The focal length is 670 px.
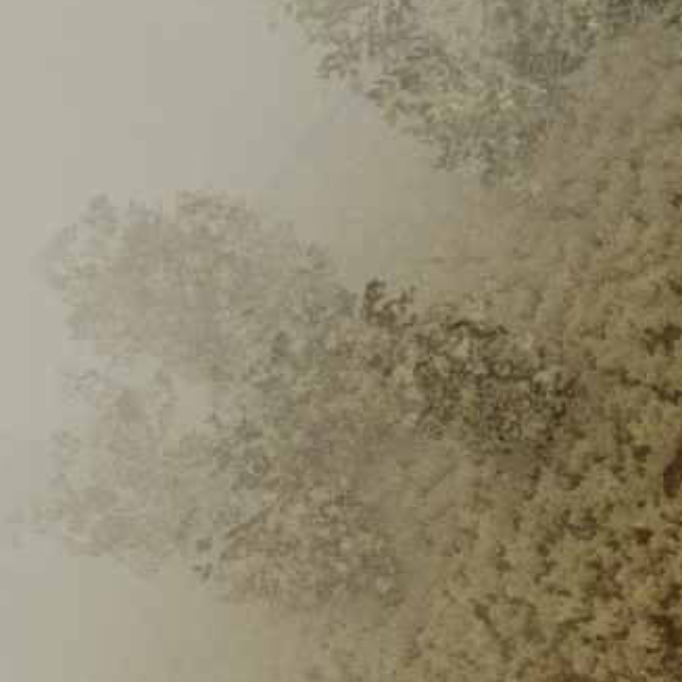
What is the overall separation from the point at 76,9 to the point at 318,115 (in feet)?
105

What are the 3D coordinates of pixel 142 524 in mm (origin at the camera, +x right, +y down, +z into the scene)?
(-4809, 4648, 16927)

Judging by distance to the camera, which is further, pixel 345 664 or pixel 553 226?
pixel 553 226

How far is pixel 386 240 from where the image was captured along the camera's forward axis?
21575mm

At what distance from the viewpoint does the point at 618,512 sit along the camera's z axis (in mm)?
9560

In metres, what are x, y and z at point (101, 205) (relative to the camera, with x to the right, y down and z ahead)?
(-5.14, -2.85, 16.11)

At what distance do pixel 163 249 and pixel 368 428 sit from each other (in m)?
6.76

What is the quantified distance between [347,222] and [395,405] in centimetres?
1643

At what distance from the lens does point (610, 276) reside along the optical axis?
1254 centimetres

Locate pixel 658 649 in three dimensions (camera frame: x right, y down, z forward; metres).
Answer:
(4.21, 4.09, 7.94)

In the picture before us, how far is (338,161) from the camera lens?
3111 cm

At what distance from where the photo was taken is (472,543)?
1166 centimetres

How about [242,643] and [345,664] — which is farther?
[242,643]

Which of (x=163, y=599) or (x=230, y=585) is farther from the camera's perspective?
(x=163, y=599)

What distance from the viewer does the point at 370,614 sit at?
40.9ft

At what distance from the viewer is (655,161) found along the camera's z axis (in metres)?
13.0

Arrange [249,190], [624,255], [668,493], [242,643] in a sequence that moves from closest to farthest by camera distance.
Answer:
[668,493] → [624,255] → [242,643] → [249,190]

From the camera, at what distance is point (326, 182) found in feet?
96.5

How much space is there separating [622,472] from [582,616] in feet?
7.28

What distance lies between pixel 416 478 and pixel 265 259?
35.9 feet

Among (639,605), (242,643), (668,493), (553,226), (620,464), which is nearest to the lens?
(639,605)
